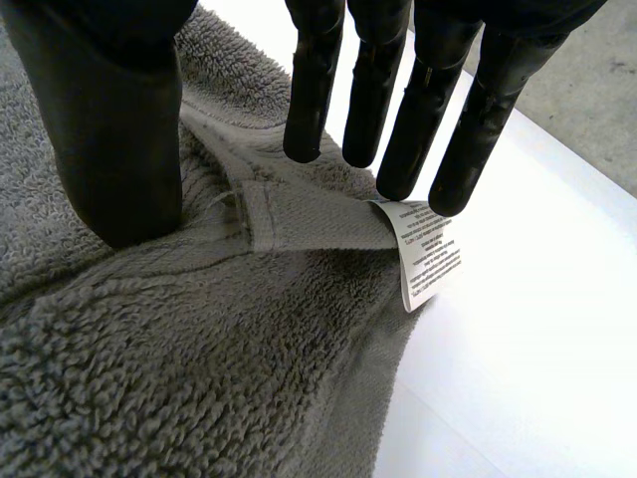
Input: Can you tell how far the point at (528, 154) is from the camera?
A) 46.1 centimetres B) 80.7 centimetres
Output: A)
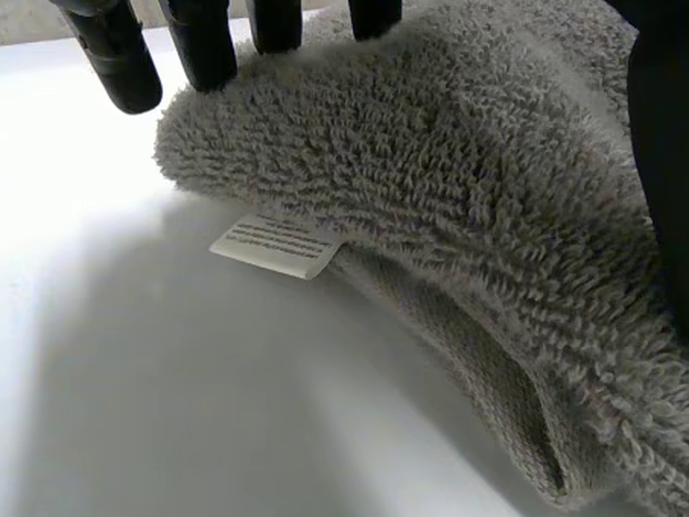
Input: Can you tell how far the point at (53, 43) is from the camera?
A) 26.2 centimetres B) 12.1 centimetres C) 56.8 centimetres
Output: C)
